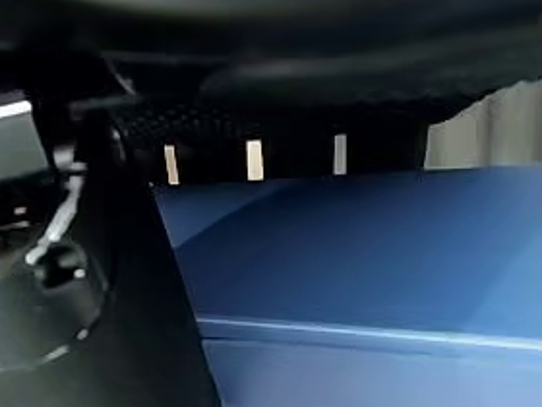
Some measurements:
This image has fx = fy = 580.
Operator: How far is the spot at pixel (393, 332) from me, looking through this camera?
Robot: Roughly 85 millimetres
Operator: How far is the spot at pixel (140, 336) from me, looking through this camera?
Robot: Roughly 62 millimetres
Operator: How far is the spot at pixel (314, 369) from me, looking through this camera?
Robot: Roughly 87 millimetres
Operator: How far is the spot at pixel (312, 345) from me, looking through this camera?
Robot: Roughly 85 millimetres
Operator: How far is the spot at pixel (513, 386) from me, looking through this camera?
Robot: Roughly 89 millimetres
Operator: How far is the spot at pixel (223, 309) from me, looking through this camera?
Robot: Roughly 86 millimetres
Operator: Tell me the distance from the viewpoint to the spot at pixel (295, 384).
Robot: Roughly 89 millimetres
